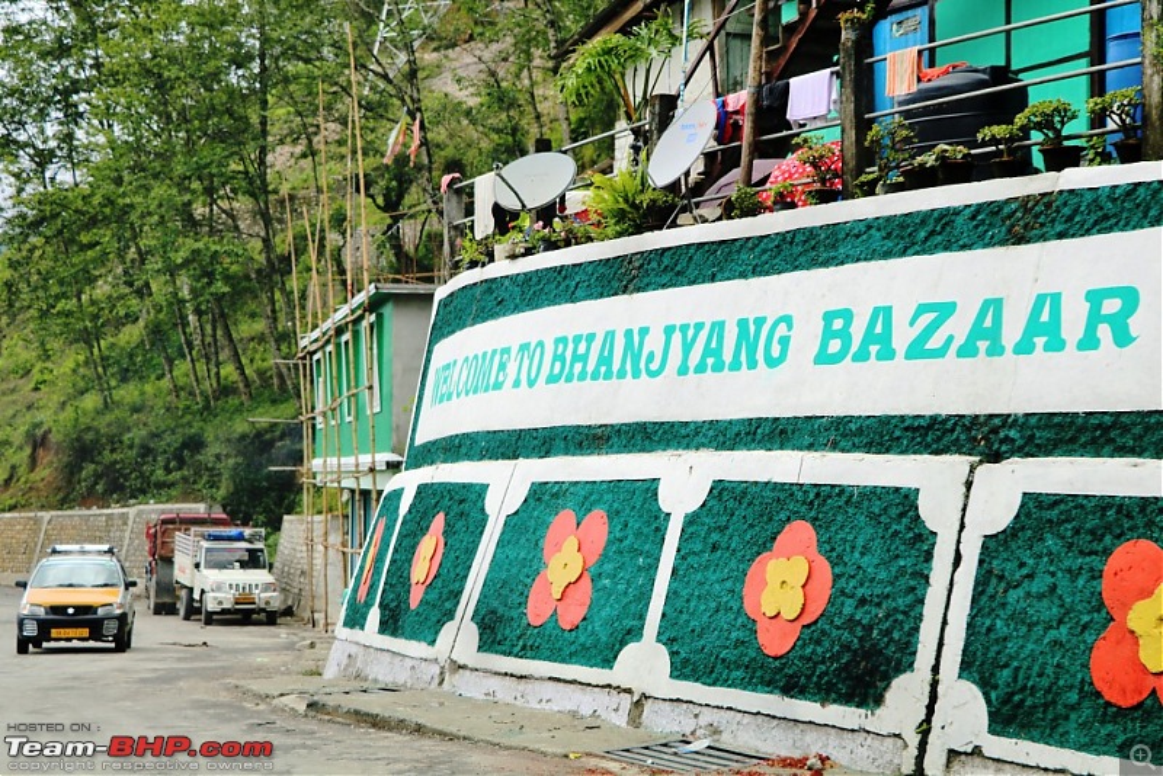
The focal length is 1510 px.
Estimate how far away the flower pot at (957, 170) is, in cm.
1021.9
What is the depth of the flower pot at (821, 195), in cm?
1159.4
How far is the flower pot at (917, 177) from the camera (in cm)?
1038.3
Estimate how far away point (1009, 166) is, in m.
9.969
